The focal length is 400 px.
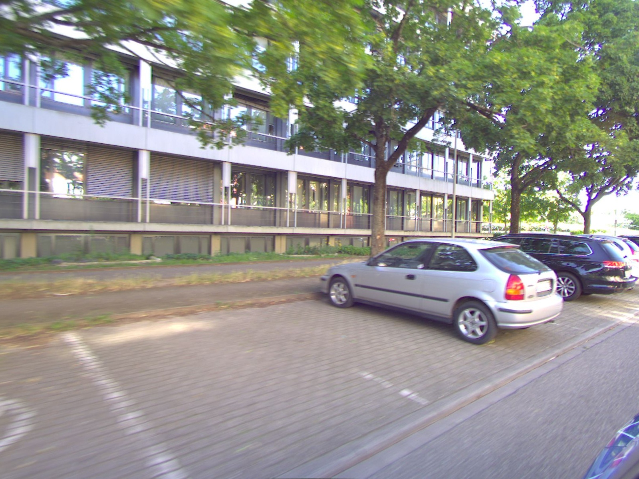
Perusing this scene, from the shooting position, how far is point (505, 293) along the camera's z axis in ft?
17.0

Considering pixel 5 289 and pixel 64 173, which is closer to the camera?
pixel 5 289

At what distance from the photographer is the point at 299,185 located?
2327 centimetres

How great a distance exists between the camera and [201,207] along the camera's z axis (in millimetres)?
19011

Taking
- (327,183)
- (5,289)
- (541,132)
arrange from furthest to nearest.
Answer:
(327,183), (541,132), (5,289)

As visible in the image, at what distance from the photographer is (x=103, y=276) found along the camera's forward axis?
9017 millimetres

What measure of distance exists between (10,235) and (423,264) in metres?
15.1

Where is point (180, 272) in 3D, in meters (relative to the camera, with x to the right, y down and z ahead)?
(-3.63, 0.83, 10.29)

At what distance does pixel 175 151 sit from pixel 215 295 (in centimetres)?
1134

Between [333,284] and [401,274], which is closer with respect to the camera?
[401,274]

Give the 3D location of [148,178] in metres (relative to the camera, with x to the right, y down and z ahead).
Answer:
(-7.02, -2.42, 16.13)

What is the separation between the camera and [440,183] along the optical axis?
98.7 ft

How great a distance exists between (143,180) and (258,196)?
7.38 meters

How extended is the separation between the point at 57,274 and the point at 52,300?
11.1 ft

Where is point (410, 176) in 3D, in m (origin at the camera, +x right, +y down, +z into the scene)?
(6.35, -4.23, 27.65)

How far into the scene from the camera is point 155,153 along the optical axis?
684 inches

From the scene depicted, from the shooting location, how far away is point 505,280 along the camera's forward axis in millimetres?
5208

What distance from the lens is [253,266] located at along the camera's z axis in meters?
12.4

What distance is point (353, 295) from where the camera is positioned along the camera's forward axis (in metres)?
7.13

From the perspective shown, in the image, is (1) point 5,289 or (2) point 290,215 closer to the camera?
(1) point 5,289

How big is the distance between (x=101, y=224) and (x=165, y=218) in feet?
10.4

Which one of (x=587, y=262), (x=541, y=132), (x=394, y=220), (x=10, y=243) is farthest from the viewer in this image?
(x=394, y=220)

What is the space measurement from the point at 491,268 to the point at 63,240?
15736mm
